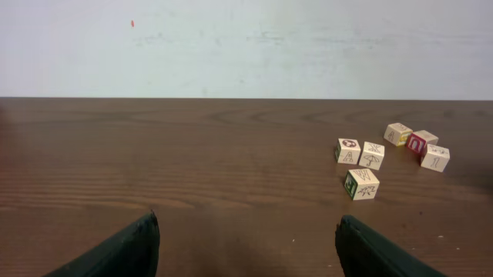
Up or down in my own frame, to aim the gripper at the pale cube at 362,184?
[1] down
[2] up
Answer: 1
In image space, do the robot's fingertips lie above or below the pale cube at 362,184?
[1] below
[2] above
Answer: 1
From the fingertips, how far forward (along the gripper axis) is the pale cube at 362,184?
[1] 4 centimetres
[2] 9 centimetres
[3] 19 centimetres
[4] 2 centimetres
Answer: 3
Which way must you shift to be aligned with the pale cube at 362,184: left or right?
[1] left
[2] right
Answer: 2
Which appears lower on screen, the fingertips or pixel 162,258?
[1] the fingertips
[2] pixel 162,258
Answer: 2
